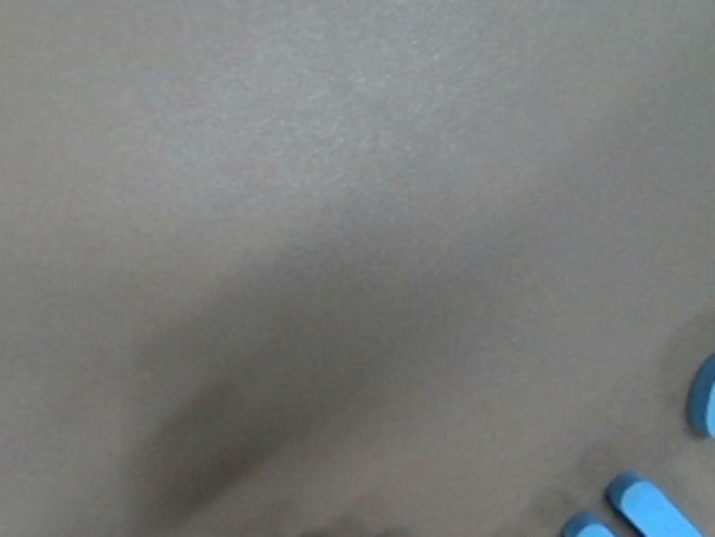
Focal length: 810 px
How far does the spot at <663, 423> lie from the point of view of this shot? [inches] Digits only.
7.6
So how far away from us is the spot at <59, 103> in this picture? [inches] Digits only.
6.8
How far away does the spot at <90, 450> sit from the point where this was shot? [inches] Digits only.
7.0
Find the depth of the spot at <42, 164>. [inches] Digits only.
6.8
Give me the direct distance from the spot at <90, 450> to the spot at <663, 423>. [inches] Digits only.
5.2
Please determine how far apart the spot at <42, 164> and the spot at <59, 103> are. [inches] Digits only.
0.5
